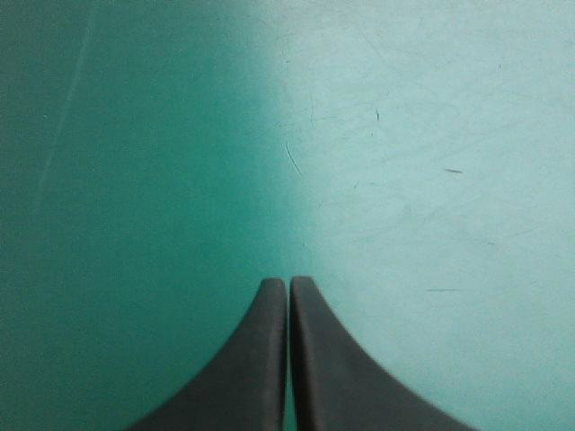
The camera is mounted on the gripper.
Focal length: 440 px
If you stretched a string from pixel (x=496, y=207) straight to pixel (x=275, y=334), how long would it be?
17.4 centimetres
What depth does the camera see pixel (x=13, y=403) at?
21.9 centimetres
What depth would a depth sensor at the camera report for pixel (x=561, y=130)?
23.2 centimetres
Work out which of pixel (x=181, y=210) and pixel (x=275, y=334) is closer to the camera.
Pixel (x=275, y=334)
